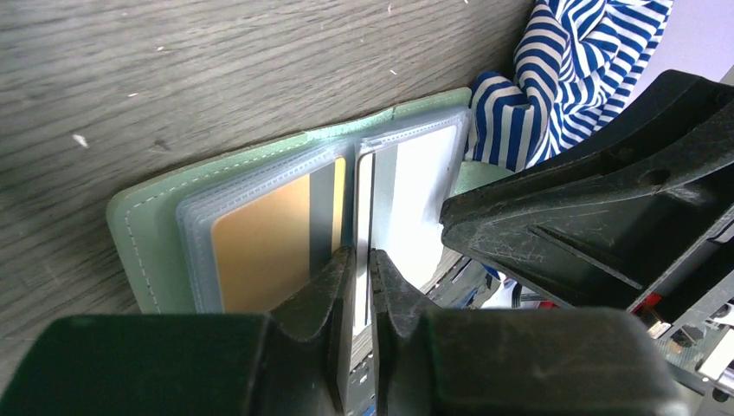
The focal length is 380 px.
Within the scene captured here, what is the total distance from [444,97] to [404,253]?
74 millimetres

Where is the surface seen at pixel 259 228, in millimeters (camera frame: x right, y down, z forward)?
(-31, 5, 108)

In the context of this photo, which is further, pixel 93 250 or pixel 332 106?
pixel 332 106

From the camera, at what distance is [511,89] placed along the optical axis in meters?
0.176

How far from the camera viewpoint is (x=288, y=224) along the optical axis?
0.384 ft

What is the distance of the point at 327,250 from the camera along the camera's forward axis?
0.137 meters

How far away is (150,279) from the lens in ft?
0.310

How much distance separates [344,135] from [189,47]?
0.057 metres

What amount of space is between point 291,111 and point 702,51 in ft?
1.866

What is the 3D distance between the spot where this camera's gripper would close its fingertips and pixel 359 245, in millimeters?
5

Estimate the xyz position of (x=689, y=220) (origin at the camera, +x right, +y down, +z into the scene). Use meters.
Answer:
(0.116, 0.004, 0.134)

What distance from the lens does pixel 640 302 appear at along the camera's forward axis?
0.153 meters

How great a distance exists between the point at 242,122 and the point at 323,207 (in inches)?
1.55

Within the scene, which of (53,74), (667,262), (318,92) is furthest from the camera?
(667,262)

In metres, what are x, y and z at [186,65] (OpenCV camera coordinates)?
(-0.040, -0.032, 0.083)

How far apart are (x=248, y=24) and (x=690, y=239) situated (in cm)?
15.9

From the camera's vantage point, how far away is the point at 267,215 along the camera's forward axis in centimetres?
10.9

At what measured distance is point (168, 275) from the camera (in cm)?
9.8

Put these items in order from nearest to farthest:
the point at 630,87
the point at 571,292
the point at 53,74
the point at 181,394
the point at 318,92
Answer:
the point at 181,394
the point at 53,74
the point at 318,92
the point at 571,292
the point at 630,87

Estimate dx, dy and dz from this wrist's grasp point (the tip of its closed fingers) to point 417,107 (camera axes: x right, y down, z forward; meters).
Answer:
(0.024, -0.061, 0.007)

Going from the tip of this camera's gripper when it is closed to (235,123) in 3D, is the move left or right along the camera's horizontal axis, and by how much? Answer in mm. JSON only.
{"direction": "left", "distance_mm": 32}

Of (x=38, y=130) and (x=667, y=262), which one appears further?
(x=667, y=262)

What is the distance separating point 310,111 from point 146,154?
4.8cm

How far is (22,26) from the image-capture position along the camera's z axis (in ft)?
0.203

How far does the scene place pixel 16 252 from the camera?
7.3 cm

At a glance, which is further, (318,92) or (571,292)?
(571,292)

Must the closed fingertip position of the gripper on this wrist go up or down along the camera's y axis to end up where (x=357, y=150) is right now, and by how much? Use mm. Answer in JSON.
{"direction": "up", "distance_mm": 38}
